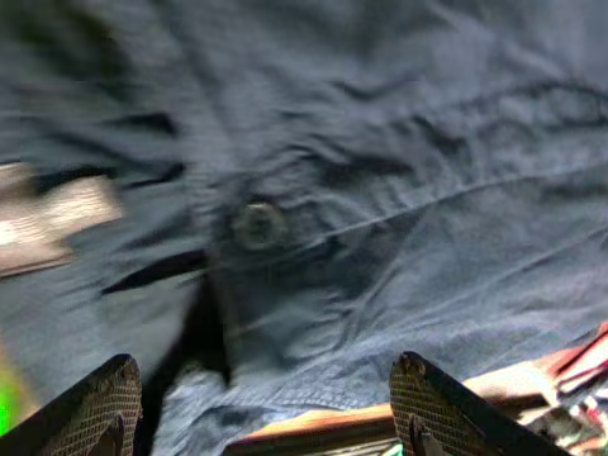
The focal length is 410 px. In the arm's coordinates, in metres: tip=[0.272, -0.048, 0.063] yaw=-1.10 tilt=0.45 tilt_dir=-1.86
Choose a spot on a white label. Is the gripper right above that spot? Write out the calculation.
White label: pixel (18, 222)
Spot straight below the gripper: (193, 182)
Offset right in the picture ≈ -0.059 m
Offset up in the picture ≈ -0.001 m
Picture right, in the arm's axes = (cos(yaw), sin(yaw)) = (cos(-1.10), sin(-1.10)) = (0.454, -0.891)
Picture up, in the arm's axes = (-sin(yaw), cos(yaw)) = (0.891, 0.454)
Move = offset right · picture right + offset up · picture up = -0.059 · (0.454, -0.891) + (-0.001) · (0.891, 0.454) = (-0.028, 0.052) m
Goal = tip + move = (0.272, -0.048) + (-0.028, 0.052) = (0.244, 0.004) m
Length of the move = √((-0.028)² + 0.052²) = 0.059 m
Lined up (within 0.02 m)? 0.059 ≥ 0.02, so no
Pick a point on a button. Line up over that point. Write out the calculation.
Button: pixel (257, 227)
Spot straight below the gripper: (193, 182)
Offset right in the picture ≈ 0.024 m
Offset up in the picture ≈ -0.029 m
Picture right, in the arm's axes = (cos(yaw), sin(yaw)) = (cos(-1.10), sin(-1.10)) = (0.454, -0.891)
Picture up, in the arm's axes = (-sin(yaw), cos(yaw)) = (0.891, 0.454)
Move = offset right · picture right + offset up · picture up = 0.024 · (0.454, -0.891) + (-0.029) · (0.891, 0.454) = (-0.015, -0.035) m
Goal = tip + move = (0.272, -0.048) + (-0.015, -0.035) = (0.257, -0.083) m
Length of the move = √((-0.015)² + (-0.035)²) = 0.038 m
Lined up before moving (within 0.02 m)? 0.038 ≥ 0.02, so no
